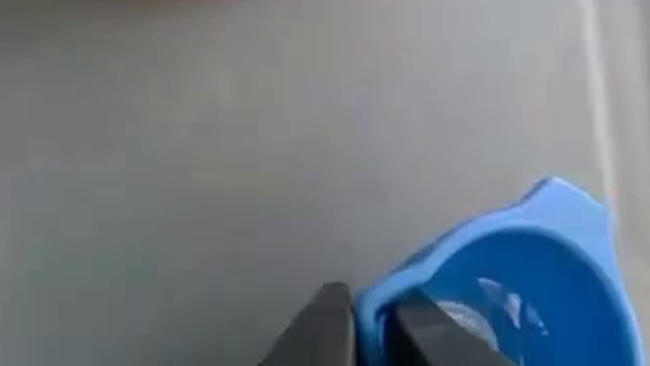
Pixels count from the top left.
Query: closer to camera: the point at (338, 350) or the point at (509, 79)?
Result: The point at (338, 350)
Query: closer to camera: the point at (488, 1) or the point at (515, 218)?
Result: The point at (515, 218)
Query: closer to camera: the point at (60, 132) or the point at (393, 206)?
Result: The point at (60, 132)
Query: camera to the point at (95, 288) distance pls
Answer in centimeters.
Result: 12 centimeters
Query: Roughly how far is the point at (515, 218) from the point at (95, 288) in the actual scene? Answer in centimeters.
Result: 7 centimeters
